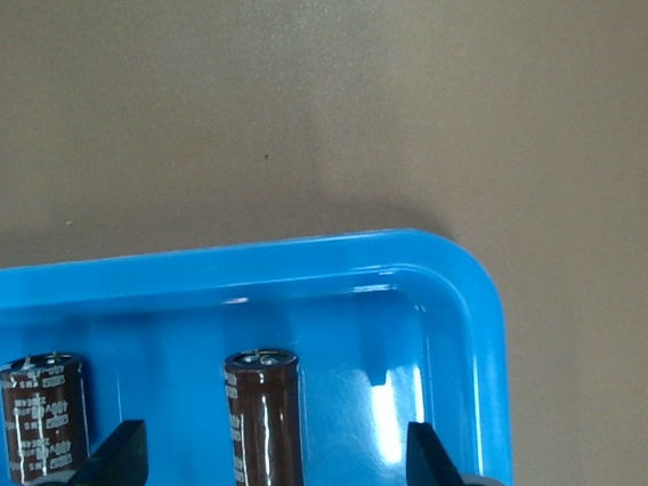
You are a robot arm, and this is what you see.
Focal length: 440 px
- the dark brown cylindrical capacitor at (41,387) target offset from the fingertips: Left: 4 inches, then up: 1 inch, then forward: 0 inches
